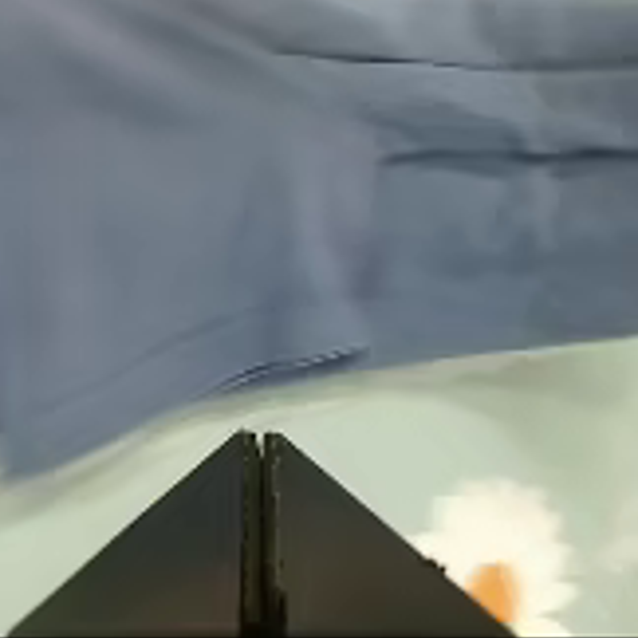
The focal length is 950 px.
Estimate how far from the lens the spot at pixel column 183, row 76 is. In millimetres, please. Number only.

367

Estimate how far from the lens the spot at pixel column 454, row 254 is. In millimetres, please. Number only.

452

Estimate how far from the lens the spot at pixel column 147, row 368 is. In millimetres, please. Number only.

346

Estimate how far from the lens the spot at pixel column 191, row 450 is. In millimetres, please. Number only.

354

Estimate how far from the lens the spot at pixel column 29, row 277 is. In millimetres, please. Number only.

321

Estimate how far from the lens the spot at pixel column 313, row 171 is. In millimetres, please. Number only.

403

